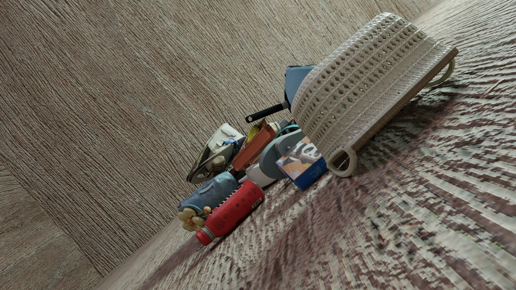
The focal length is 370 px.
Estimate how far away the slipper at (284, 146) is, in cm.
88.5
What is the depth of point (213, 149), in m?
1.066
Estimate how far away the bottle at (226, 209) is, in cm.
83.5
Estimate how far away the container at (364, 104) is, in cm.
57.2
